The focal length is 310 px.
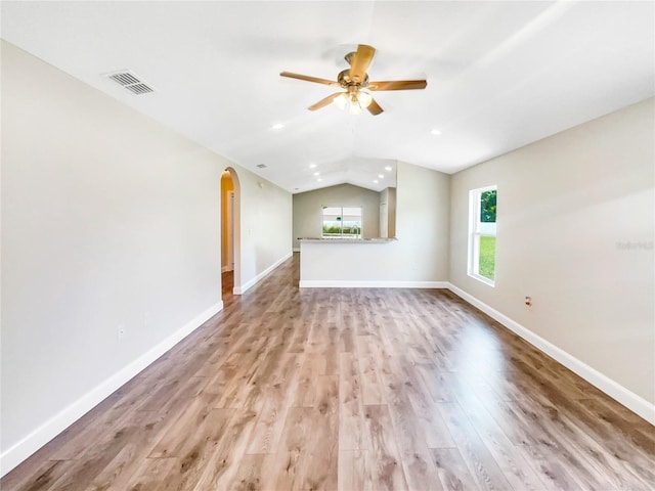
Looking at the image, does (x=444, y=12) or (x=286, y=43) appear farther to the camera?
(x=286, y=43)

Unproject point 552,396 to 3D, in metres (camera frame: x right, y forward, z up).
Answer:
(1.71, 2.37, -1.15)

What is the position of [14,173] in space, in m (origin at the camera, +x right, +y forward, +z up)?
(-1.66, 1.65, 0.38)

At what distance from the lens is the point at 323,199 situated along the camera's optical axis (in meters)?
11.7

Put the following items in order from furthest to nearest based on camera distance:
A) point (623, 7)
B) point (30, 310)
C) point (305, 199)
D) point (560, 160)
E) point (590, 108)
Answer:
point (305, 199) > point (560, 160) > point (590, 108) > point (30, 310) > point (623, 7)

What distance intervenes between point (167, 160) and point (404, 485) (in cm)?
323

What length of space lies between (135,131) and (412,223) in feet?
15.5

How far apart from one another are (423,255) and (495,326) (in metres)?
2.32

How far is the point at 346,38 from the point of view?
6.76 feet

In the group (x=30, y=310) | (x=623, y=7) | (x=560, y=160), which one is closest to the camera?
(x=623, y=7)

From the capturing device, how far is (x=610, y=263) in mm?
2432

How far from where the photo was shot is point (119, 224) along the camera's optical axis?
8.01 feet

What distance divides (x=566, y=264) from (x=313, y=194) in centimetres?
950

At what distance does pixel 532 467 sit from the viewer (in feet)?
5.52

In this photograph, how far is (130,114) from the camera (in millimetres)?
2549

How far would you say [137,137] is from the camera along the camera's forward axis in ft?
8.66

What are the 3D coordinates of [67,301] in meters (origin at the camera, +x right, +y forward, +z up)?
(-1.67, 2.00, -0.36)

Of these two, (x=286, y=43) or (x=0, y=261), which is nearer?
(x=0, y=261)

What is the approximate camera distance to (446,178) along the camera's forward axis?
5957 mm

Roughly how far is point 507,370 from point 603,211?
1543mm

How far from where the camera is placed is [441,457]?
1.75 meters

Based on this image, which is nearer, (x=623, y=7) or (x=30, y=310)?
(x=623, y=7)

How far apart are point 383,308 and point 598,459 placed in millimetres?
3101
